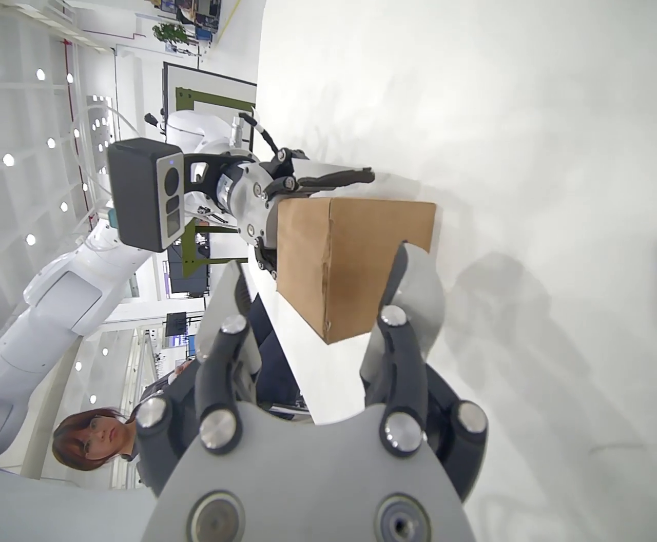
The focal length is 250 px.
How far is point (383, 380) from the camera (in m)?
0.068
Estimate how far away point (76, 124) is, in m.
5.072
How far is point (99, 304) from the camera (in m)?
0.338
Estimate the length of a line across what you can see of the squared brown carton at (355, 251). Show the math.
Physical size ≈ 8.3 cm
Opposite edges: (354, 336), (357, 198)
Apparent size = √((357 - 354)² + (336 - 198)²) = 138 px
